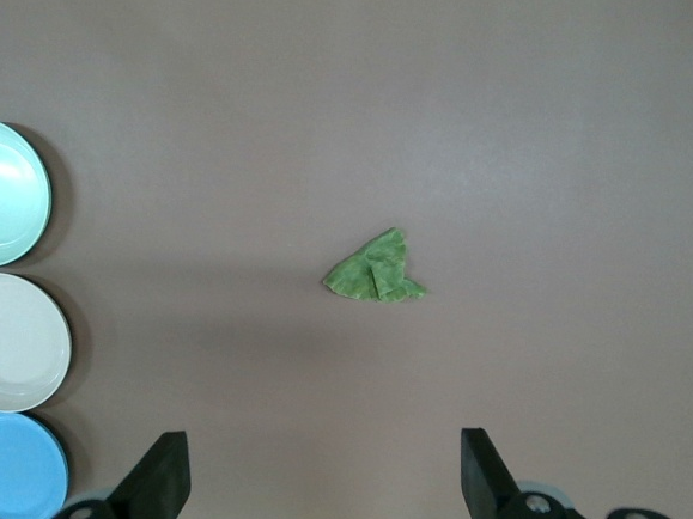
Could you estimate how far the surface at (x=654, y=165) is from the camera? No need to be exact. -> 57 cm
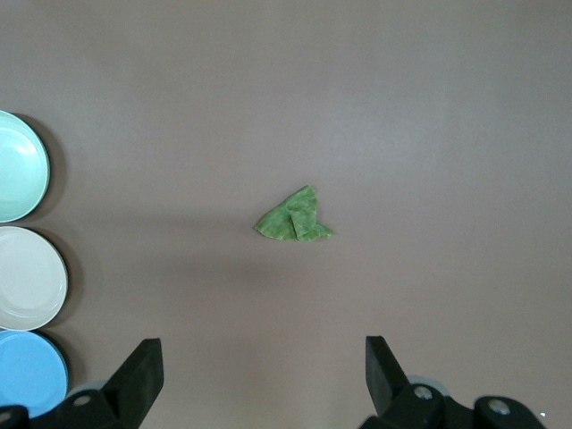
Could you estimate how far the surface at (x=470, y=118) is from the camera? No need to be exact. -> 57 cm
